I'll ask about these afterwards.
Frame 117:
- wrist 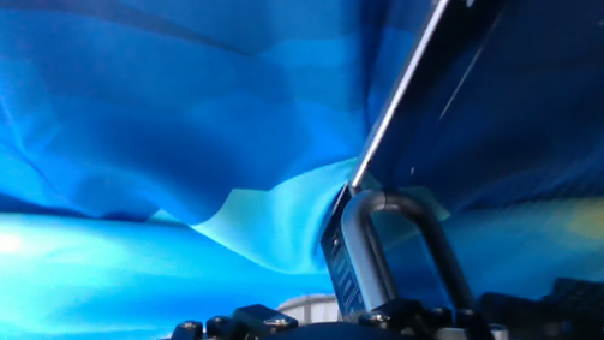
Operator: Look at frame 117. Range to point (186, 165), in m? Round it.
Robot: 0.36
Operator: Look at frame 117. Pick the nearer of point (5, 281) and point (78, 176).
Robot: point (78, 176)
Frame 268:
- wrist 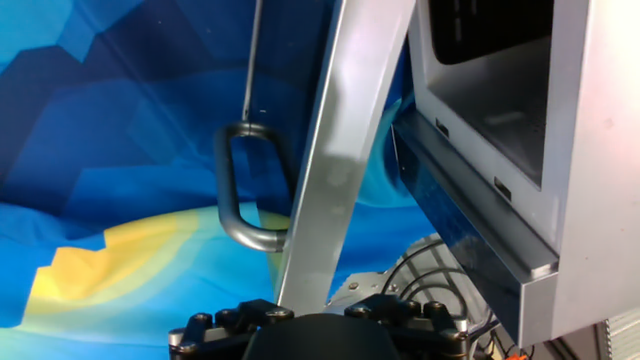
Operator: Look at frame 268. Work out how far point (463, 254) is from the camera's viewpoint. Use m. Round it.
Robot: 0.39
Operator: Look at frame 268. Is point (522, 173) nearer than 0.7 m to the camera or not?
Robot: yes
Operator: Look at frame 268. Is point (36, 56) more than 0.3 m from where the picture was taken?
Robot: yes
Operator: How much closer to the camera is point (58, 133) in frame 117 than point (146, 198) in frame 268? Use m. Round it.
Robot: 0.17
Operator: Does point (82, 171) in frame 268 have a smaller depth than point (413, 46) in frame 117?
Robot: no
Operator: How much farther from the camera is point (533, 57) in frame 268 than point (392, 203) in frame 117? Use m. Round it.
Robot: 0.11
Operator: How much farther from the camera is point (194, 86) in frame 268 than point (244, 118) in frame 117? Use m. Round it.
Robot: 0.09
